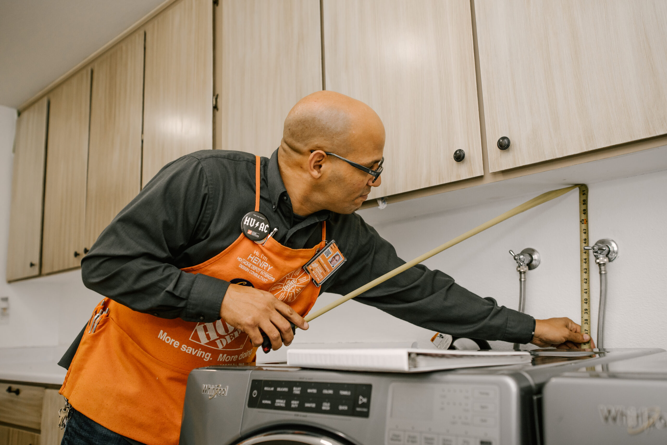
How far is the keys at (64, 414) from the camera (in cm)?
93.2
